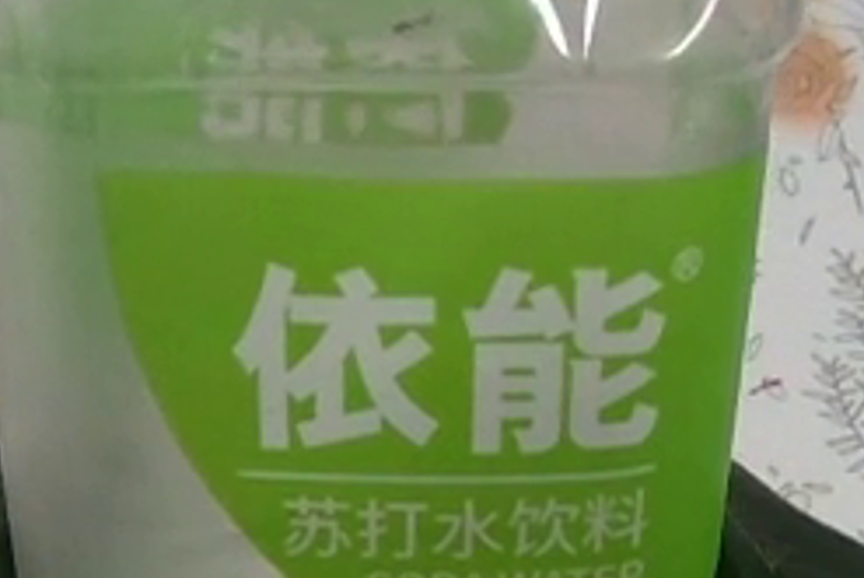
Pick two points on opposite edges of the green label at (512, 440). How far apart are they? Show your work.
Real size: about 3.6 cm
Edges: (185, 448), (727, 436)
Apparent size = sqrt((727 - 185)^2 + (448 - 436)^2) = 542 px
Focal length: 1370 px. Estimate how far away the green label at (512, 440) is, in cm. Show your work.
Depth = focal length * real size / apparent size = 1370 * 3.6 / 542 = 9.1 cm
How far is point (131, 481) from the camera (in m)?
0.089
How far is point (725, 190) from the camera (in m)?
0.085
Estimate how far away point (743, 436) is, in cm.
36.4
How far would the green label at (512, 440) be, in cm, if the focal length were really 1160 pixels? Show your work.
Depth = focal length * real size / apparent size = 1160 * 3.6 / 542 = 7.7 cm
